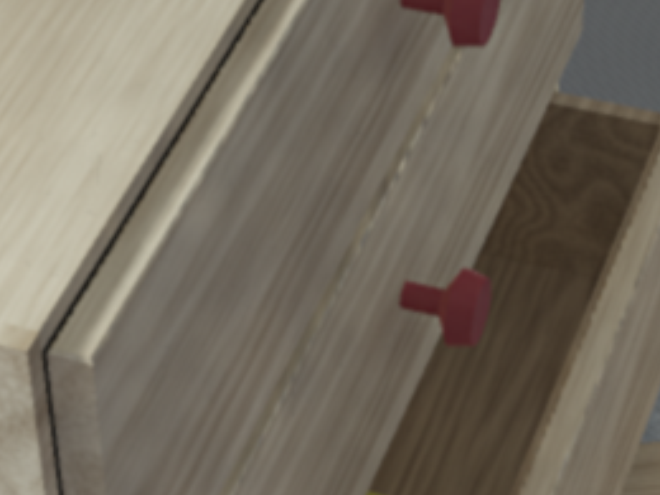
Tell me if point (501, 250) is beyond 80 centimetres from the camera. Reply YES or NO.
YES.
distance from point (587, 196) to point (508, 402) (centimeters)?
About 9.9 centimetres.
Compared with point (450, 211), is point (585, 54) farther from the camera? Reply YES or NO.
YES.
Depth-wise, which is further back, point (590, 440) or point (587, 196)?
Point (587, 196).
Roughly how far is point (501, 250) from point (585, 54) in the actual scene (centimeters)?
About 150.2 centimetres.
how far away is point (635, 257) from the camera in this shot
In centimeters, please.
About 105.8 centimetres.
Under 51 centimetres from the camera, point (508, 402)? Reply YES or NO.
NO.
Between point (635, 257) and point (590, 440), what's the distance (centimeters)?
About 8.2 centimetres.
